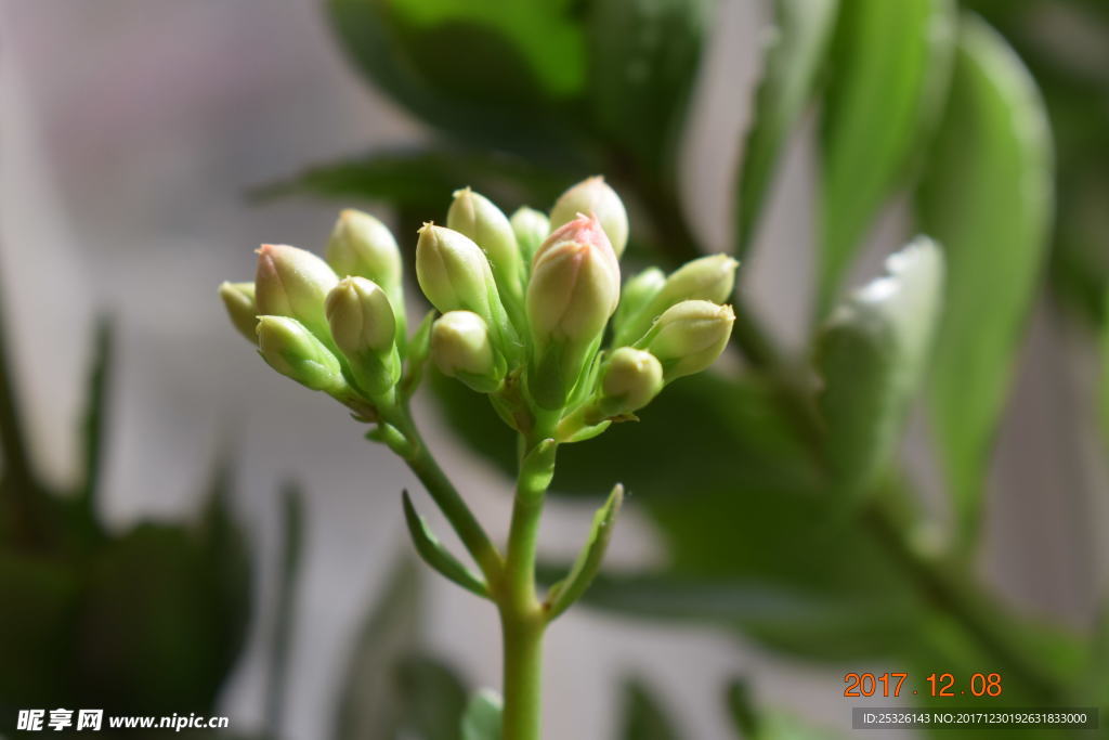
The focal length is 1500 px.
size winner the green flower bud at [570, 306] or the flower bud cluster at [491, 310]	The flower bud cluster.
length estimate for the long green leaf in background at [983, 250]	5 centimeters.
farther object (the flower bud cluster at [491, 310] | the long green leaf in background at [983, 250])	The long green leaf in background.
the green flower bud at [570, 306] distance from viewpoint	9 centimeters.
